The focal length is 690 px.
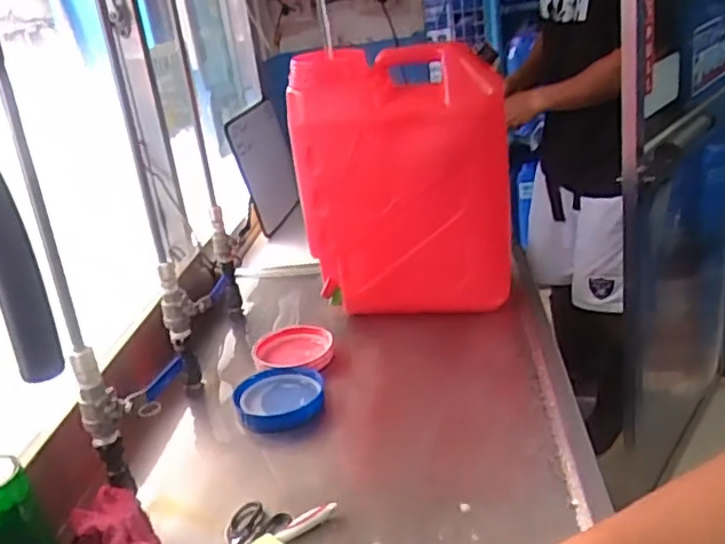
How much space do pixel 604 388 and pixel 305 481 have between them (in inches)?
48.01

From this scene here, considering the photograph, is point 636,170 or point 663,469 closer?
point 636,170

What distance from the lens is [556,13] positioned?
64.58 inches

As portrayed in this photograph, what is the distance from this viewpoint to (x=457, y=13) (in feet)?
9.020

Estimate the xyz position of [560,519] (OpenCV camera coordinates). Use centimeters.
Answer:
(20.2, 25.2, 70.2)

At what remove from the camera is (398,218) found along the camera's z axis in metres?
1.031

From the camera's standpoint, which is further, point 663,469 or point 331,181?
point 663,469

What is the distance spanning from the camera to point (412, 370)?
1.001 metres

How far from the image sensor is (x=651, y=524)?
41.5 centimetres

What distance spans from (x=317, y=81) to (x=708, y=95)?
116.5 cm

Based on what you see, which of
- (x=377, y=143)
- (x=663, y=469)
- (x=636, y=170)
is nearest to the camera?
(x=377, y=143)

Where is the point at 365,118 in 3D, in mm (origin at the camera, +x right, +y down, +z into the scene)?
(4, -223, 999)

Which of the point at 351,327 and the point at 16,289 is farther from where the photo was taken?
the point at 351,327

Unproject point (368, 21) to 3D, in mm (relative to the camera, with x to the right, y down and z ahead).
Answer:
(18, -708, 1943)

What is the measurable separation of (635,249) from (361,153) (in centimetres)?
79.0

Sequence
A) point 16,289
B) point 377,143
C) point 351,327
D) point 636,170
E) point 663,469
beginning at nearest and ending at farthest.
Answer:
1. point 16,289
2. point 377,143
3. point 351,327
4. point 636,170
5. point 663,469

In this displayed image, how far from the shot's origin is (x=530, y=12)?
2655 mm

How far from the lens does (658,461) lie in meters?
2.119

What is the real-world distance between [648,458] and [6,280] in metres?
2.163

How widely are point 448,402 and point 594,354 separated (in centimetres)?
102.9

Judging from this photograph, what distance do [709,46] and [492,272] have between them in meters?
0.978

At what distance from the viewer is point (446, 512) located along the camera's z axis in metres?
0.732

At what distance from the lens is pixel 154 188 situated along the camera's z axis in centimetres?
123.9
